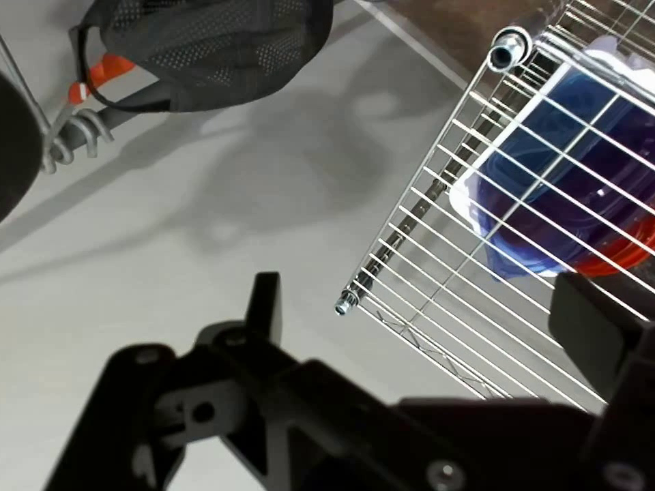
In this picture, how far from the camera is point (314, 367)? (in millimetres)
97
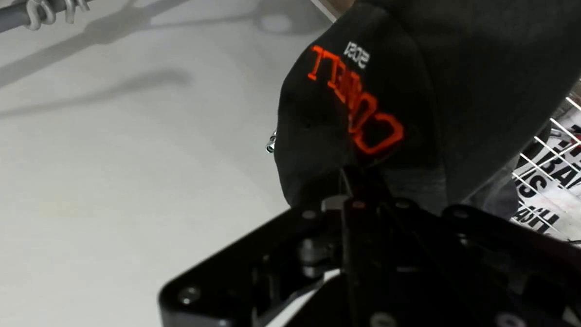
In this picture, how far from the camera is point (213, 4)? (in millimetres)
1029
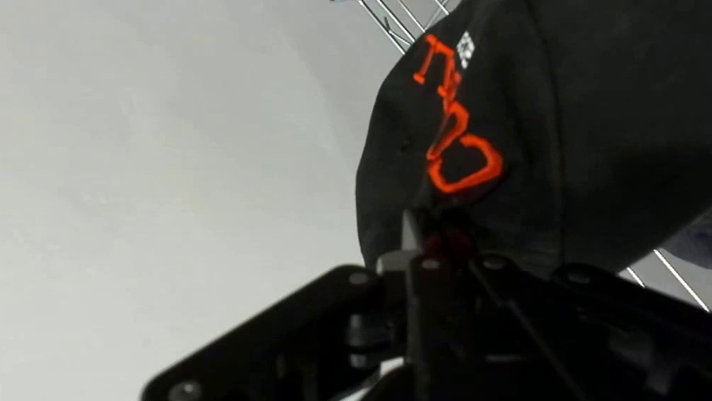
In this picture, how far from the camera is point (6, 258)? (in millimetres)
448
